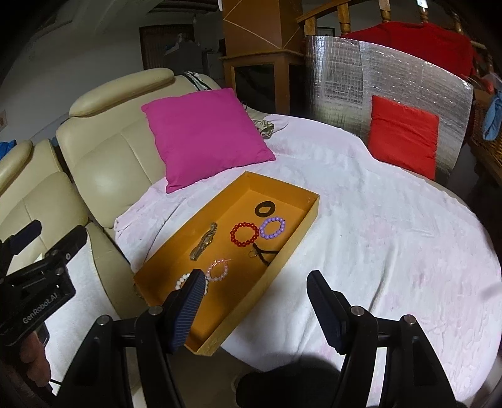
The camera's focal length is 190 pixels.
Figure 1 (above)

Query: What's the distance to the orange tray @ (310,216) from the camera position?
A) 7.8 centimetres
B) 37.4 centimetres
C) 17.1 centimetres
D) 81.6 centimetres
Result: B
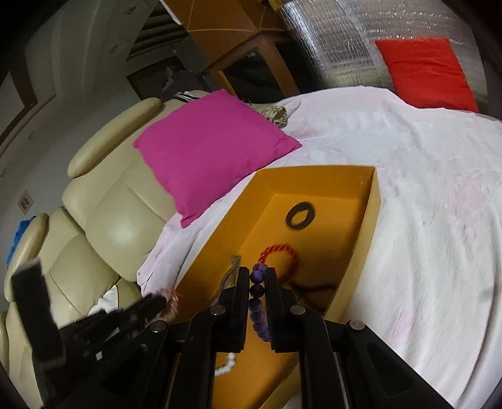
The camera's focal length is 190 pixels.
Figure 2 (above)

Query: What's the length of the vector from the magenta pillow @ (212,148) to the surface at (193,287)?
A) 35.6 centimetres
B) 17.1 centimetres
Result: A
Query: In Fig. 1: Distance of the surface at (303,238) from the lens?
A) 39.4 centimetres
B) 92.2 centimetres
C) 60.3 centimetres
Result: A
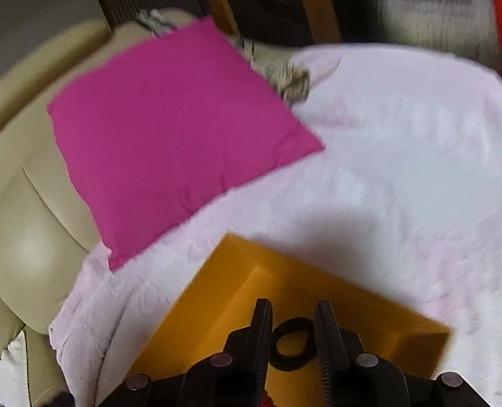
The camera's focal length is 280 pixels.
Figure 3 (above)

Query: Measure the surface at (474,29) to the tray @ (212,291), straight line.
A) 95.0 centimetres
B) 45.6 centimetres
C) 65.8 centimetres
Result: A
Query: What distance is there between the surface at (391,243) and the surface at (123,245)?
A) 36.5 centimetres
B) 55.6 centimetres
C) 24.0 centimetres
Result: A
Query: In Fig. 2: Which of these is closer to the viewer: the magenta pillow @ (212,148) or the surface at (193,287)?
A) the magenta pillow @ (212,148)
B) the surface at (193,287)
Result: B
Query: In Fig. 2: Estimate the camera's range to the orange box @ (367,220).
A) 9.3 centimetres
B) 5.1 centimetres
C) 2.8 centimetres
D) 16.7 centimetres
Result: D
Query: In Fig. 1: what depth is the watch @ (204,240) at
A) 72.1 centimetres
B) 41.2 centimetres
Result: B
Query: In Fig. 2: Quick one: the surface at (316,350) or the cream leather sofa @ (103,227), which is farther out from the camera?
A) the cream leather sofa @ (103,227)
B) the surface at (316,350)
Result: A
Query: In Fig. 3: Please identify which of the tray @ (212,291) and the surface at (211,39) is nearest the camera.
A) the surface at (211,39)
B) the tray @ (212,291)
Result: B
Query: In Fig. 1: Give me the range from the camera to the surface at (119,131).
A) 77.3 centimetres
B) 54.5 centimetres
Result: B
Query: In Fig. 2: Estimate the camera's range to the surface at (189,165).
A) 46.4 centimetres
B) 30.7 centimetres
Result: A
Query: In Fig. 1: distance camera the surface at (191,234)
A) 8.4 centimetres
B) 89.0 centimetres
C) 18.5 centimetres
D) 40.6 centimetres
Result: D
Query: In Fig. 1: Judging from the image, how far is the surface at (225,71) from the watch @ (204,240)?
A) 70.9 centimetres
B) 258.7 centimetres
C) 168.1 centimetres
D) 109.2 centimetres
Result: D
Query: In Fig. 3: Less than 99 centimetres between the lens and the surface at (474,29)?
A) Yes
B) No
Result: A
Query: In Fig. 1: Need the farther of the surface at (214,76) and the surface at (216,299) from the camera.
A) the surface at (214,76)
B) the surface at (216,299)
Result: A
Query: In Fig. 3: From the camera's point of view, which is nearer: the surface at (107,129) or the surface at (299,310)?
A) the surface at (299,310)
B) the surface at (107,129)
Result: A
